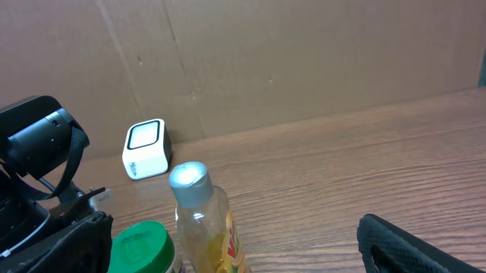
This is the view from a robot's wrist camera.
Q: Give me the width of the silver cap at (190, 180), please. Tell me briefly.
A: 0.029 metres wide.
Q: The yellow bottle at (205, 222) — depth? Answer in a sentence.
A: It's roughly 0.193 metres from the lens.
Q: What distance separates the silver cap at (190, 180) from the camera? Tell me briefly.
A: Maybe 0.183 metres.
